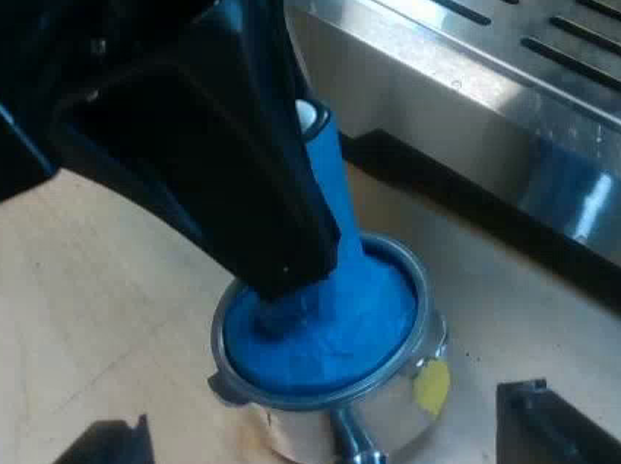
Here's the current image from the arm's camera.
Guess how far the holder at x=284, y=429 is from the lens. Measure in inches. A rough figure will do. Its depth is about 9 in.
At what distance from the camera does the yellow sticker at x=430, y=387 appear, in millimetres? Its depth is about 224 mm.
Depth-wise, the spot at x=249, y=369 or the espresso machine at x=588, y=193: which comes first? The nearer one is the spot at x=249, y=369.
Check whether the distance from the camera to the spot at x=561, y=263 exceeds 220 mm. yes
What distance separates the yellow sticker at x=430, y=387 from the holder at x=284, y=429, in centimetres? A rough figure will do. About 4 cm apart.
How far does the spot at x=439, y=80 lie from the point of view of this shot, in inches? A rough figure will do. 11 in, roughly.
